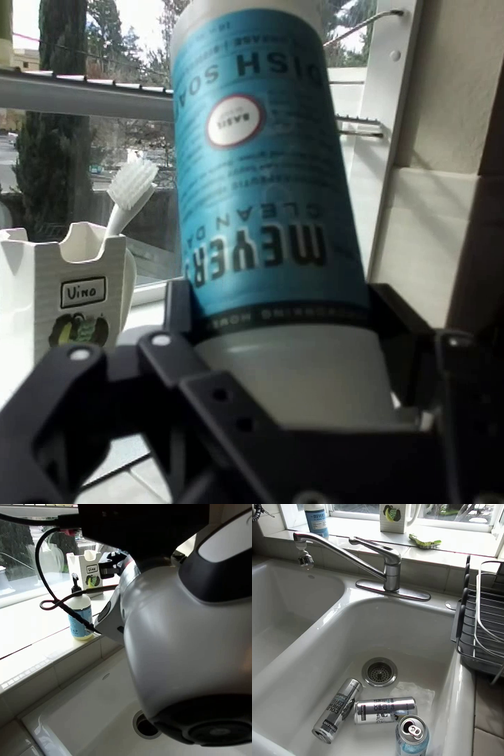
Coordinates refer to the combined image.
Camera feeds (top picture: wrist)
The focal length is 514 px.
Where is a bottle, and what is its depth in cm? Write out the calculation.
Pixel: (262, 182)
Edges: (181, 235), (350, 203)
Span in the image = √((350 − 181)² + (235 − 203)²) = 172 px
True span ≈ 5.2 cm
Distance from the camera = focal length × true span / span in the image = 514 × 5.2 / 172 = 15.5 cm
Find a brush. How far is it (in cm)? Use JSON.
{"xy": [132, 189], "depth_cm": 55.9}
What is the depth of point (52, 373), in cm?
10.8
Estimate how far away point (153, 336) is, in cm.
12.4
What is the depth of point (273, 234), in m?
0.142
